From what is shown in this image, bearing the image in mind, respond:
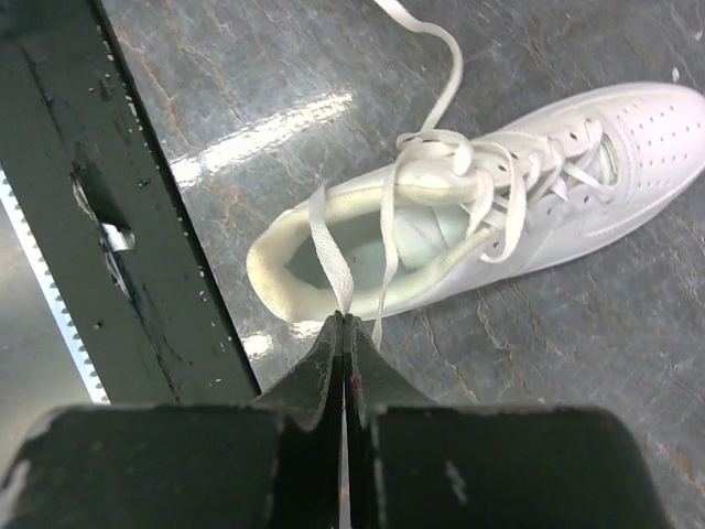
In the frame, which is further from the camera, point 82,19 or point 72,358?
point 72,358

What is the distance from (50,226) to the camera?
32.7cm

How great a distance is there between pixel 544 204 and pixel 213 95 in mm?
238

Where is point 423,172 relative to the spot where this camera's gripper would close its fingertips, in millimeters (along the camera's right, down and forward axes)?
(35, -64, 49)

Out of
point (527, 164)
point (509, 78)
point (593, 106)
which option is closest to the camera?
point (527, 164)

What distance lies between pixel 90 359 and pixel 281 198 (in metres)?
0.197

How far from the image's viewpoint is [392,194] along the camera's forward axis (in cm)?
20.4

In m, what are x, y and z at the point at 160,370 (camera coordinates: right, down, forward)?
(-0.148, 0.082, 0.333)

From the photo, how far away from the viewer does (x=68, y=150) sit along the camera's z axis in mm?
321

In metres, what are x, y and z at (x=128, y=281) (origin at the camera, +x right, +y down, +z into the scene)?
(-0.171, 0.012, 0.329)

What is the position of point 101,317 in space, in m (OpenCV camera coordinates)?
(-0.193, 0.041, 0.331)

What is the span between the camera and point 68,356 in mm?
339

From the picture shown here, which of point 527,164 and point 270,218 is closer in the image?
point 527,164

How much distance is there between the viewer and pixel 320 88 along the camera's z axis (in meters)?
0.304

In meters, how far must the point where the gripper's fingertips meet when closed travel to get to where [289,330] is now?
0.183

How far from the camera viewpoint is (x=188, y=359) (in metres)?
0.332

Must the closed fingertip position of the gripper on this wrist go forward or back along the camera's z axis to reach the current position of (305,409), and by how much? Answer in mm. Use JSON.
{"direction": "back", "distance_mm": 76}

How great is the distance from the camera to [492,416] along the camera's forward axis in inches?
1.31

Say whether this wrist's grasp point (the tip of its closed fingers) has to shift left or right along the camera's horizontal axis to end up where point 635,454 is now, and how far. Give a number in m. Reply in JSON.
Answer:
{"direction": "right", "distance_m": 0.023}

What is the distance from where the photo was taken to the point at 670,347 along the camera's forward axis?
30.4 centimetres

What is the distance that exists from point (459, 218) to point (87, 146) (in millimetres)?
280

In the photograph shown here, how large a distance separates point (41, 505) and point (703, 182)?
37.7 cm

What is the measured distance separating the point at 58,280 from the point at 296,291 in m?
0.232

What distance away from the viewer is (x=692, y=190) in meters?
0.292

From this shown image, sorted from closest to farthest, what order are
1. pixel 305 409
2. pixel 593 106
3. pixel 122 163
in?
pixel 305 409, pixel 593 106, pixel 122 163

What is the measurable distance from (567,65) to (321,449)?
32.6cm
